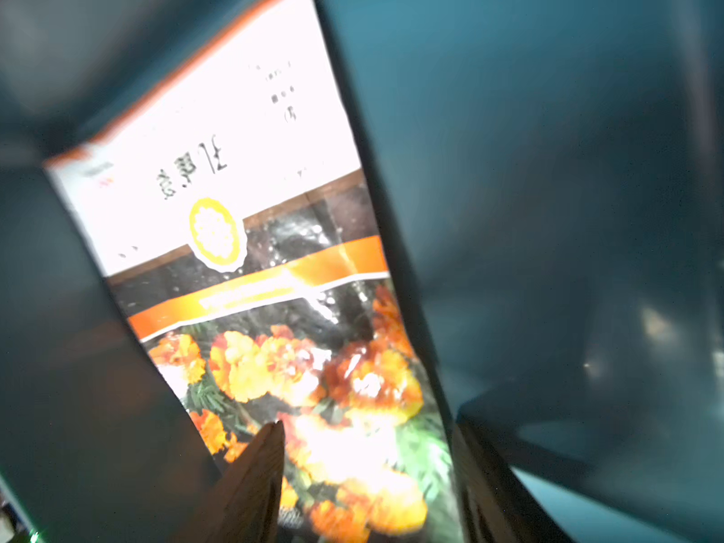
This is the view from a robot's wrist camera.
The spot at (441,442) and the spot at (450,102): which is further from the camera? -> The spot at (441,442).
How far back from the lens is the spot at (260,58) in inches? -> Approx. 3.0 inches.
how about the spot at (147,220), is it farther than 7 inches from the camera
Answer yes or no. -> No.
In this picture, how far from the camera is the spot at (37,294) in inches? -> Approx. 3.9 inches.
How long would a straight line from the spot at (37,294) to the spot at (30,497) be in inches? -> Approx. 2.2 inches.
Which of the spot at (550,125) or the spot at (30,497) is the shorter distance from the camera? -> The spot at (550,125).
